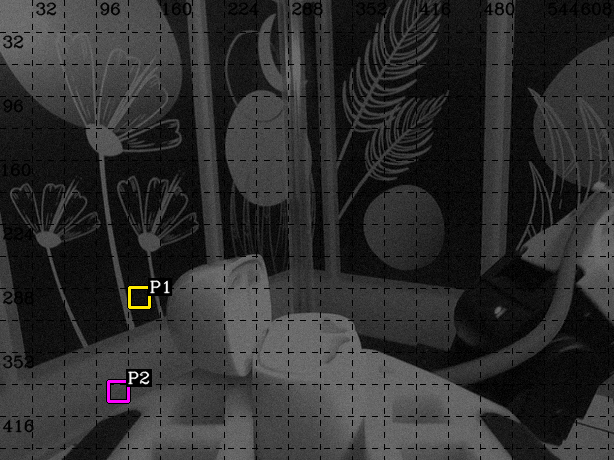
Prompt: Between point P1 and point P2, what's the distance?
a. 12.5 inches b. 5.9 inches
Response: b

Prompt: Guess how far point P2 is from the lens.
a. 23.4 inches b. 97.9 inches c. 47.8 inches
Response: a

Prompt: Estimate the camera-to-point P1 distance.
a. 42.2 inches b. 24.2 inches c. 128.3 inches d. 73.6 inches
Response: b

